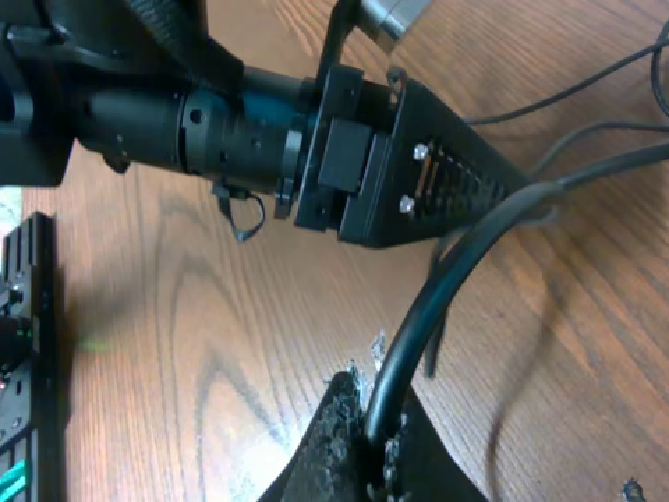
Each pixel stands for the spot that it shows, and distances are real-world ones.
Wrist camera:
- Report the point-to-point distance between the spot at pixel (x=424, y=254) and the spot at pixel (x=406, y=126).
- 0.160 m.
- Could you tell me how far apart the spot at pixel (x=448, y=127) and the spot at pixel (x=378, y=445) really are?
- 0.137 m.
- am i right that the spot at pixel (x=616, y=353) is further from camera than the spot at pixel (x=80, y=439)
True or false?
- False.
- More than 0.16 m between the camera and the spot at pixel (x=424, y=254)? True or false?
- True.
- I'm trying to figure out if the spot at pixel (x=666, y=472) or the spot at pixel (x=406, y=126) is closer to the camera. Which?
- The spot at pixel (x=406, y=126).
